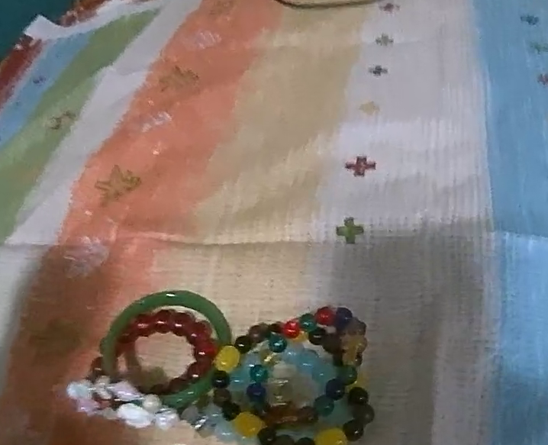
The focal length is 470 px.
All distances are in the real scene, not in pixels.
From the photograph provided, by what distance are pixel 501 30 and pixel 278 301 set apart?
1.089ft

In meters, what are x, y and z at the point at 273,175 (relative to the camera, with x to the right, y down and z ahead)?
(-0.001, -0.032, 0.320)

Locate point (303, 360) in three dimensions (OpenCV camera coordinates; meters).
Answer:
(0.014, 0.069, 0.231)

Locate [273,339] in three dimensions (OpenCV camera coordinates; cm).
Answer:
(-0.1, 5.9, 23.4)

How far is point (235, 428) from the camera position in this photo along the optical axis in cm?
20.7

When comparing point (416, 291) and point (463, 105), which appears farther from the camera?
point (463, 105)

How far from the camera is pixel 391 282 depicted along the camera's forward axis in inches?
9.59

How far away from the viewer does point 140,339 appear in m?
0.267

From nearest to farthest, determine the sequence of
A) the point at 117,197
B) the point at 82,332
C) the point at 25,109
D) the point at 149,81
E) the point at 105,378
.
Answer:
1. the point at 105,378
2. the point at 82,332
3. the point at 117,197
4. the point at 149,81
5. the point at 25,109

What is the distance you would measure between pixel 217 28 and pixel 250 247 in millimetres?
308

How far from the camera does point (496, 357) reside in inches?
7.85

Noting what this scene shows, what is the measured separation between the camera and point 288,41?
1.415 feet

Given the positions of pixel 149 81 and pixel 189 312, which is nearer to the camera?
pixel 189 312

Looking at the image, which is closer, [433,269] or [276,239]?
[433,269]

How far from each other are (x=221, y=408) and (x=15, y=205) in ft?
0.995

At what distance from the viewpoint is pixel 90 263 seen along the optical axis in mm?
317

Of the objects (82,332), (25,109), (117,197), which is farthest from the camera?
(25,109)

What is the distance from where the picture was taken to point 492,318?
212 millimetres

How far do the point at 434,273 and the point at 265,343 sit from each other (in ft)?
0.319

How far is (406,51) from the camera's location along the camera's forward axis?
0.382 metres

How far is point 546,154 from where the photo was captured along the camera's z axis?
0.899 feet

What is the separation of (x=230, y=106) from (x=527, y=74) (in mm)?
242

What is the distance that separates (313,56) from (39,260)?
280mm
